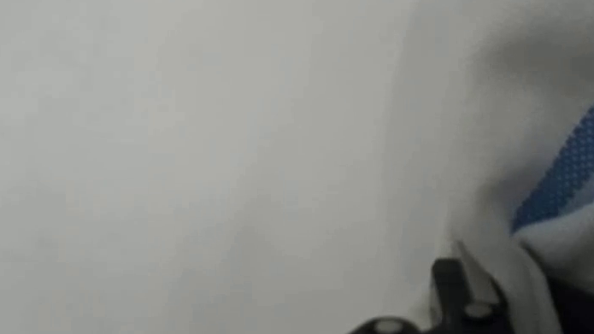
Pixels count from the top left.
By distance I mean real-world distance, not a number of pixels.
If I drew a straight line from the spot at x=35, y=98 to the spot at x=563, y=188, how long would it be?

0.224 meters.

How far into the scene is the spot at x=563, y=188, counting from the camera?

0.145 meters.

Looking at this photo, is the spot at x=519, y=65 farther from the camera than the spot at x=377, y=108? (Y/N)

N.

In the actual world, the spot at x=505, y=125 is how far from the spot at x=83, y=160?

0.178 meters.

